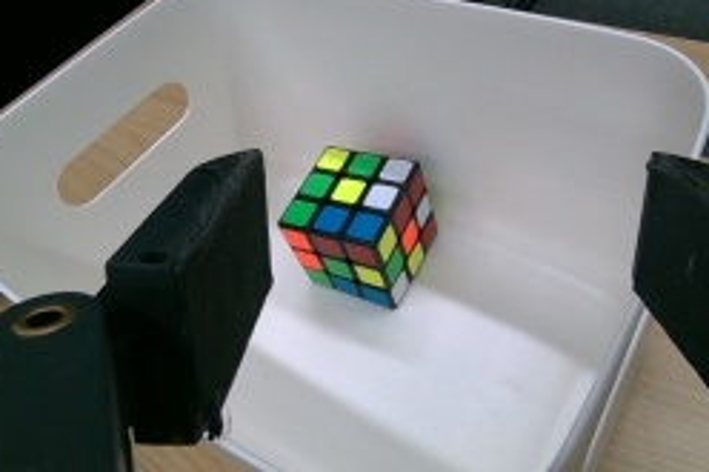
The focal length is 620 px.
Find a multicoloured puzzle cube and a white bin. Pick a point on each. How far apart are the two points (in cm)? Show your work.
Multicoloured puzzle cube: at (358, 221), depth ≈ 29.6 cm
White bin: at (427, 410), depth ≈ 29.0 cm
Difference across the image ≈ 9.3 cm
Depth difference = 29.6 - 29.0 = 0.6 cm
Total distance = √(difference across the image² + depth difference²) = √(9.3² + 0.6²) = 9.3 cm
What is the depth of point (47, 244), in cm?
28.8
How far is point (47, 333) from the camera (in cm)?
6.3
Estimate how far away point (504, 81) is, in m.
0.27
